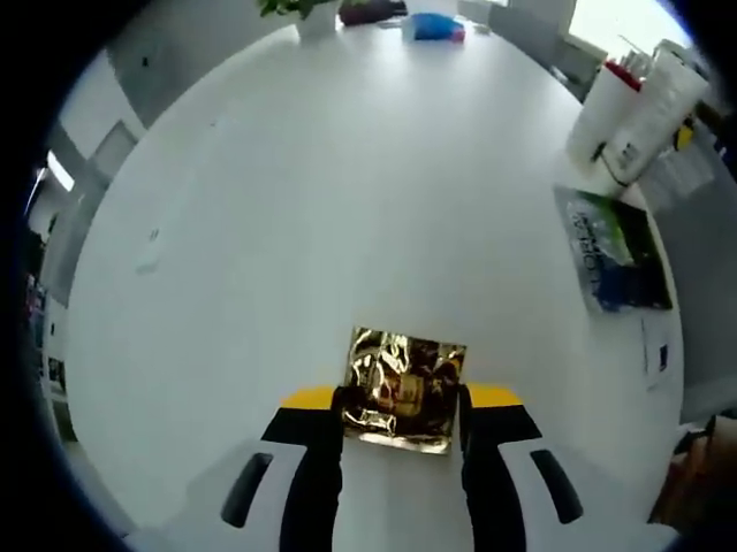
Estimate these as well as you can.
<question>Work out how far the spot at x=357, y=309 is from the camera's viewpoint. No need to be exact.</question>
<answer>around 14 centimeters</answer>
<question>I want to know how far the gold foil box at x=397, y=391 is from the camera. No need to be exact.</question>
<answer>around 12 centimeters</answer>
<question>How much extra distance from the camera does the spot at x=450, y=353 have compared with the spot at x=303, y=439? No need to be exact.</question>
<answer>around 6 centimeters</answer>
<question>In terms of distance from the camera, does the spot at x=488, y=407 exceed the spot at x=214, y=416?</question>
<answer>no</answer>
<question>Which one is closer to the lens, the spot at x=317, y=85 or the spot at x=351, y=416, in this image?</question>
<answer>the spot at x=351, y=416</answer>
